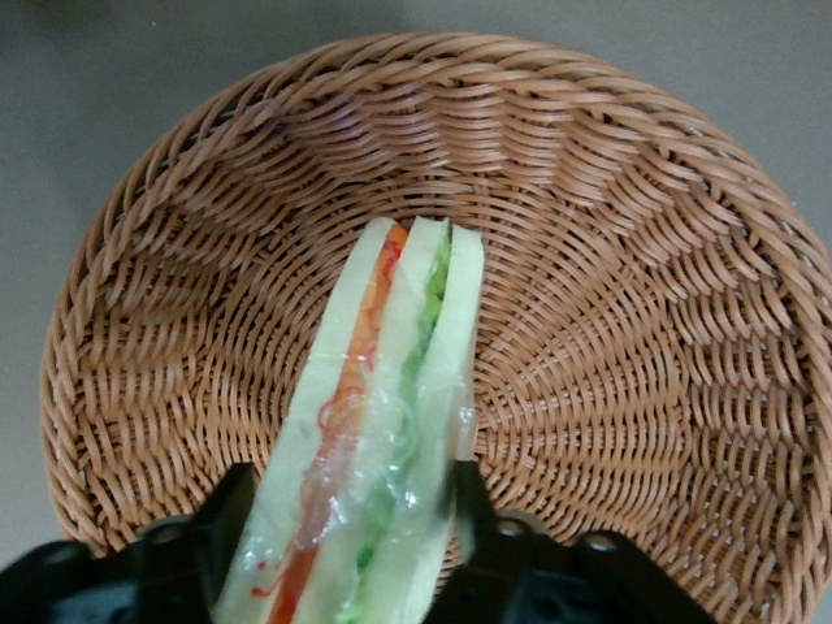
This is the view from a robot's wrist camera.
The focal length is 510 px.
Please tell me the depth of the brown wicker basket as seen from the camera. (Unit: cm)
21.3
